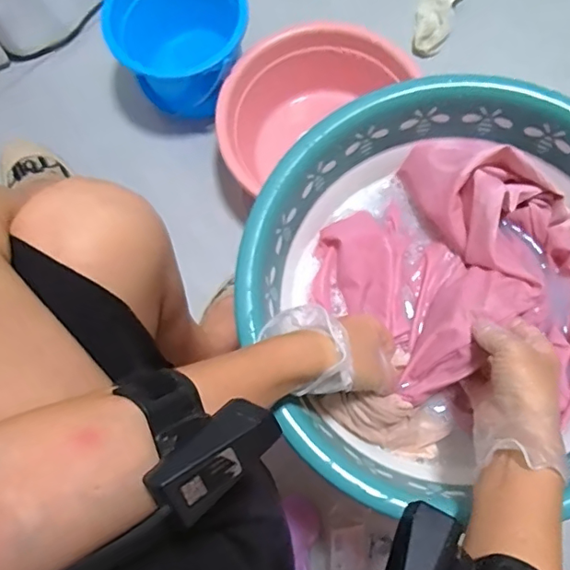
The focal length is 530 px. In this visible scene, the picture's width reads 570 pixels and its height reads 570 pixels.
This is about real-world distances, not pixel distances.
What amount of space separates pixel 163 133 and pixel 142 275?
0.59 metres

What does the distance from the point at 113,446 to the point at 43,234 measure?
164 mm

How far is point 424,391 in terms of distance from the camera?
0.44 metres

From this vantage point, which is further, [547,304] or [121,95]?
[121,95]

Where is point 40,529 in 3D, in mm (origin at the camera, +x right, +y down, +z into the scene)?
(-110, 112, 243)

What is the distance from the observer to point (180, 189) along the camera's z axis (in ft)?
3.02

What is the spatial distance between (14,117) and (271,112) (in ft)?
1.45

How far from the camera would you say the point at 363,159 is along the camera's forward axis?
50.9 cm

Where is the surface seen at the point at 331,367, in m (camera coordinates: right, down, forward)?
(0.034, 0.060, 0.372)

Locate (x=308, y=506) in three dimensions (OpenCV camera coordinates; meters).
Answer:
(0.034, 0.306, 0.706)

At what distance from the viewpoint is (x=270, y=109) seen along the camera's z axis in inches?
34.03

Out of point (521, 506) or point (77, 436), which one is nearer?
point (77, 436)

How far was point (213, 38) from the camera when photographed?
92.2 centimetres

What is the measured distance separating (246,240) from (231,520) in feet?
0.72

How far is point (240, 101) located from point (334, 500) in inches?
23.58

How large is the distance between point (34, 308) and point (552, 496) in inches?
13.34

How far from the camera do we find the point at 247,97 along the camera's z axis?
2.749 feet

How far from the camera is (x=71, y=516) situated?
25.3 centimetres

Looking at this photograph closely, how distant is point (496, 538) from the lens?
29.3 centimetres

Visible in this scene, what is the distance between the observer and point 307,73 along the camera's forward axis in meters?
0.85

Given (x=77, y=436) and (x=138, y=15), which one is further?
(x=138, y=15)

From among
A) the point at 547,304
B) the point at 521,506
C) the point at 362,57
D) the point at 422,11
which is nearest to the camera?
the point at 521,506

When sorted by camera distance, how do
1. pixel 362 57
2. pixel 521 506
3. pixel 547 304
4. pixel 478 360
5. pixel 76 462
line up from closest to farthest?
pixel 76 462 → pixel 521 506 → pixel 478 360 → pixel 547 304 → pixel 362 57
